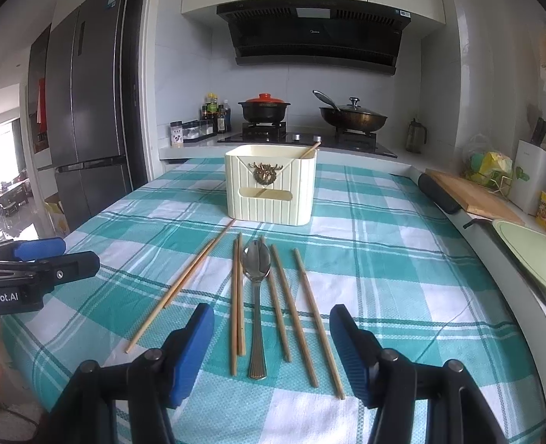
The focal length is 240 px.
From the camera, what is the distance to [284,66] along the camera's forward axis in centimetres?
118.4

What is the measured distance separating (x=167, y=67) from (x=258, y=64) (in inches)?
22.59

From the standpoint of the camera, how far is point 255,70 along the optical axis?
1222 millimetres

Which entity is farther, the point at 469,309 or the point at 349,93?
the point at 349,93

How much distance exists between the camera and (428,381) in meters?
0.057

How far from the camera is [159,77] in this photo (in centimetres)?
82.3

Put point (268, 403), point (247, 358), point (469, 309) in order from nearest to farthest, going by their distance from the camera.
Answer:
point (268, 403) < point (247, 358) < point (469, 309)

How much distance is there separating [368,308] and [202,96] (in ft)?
4.562

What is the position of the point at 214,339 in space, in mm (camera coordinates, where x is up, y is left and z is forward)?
(-119, 60, 217)

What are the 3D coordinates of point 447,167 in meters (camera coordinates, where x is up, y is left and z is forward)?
(0.255, -0.749, 0.810)

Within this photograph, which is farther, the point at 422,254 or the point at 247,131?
the point at 247,131

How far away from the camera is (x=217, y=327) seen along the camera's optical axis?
23.2 cm

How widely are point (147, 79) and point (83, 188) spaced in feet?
2.556

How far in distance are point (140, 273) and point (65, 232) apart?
1760 millimetres

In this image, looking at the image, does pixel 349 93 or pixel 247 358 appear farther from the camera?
pixel 349 93

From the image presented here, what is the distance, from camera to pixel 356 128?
93.6 cm

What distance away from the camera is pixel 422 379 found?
5.8cm

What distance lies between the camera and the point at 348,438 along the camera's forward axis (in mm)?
122

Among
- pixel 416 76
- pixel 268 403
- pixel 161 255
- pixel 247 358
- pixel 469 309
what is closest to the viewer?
pixel 268 403

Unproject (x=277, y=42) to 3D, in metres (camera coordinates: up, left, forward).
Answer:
(0.961, -0.024, 1.005)

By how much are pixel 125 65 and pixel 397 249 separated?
1.159 meters

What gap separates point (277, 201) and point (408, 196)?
429 millimetres

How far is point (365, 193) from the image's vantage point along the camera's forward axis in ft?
1.977
